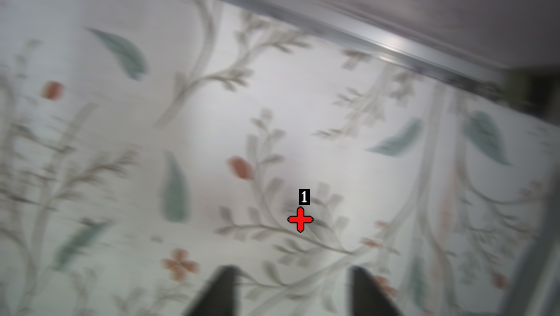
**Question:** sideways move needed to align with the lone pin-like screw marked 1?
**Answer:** 0.003 m right

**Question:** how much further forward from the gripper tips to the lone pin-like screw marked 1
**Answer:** 0.025 m

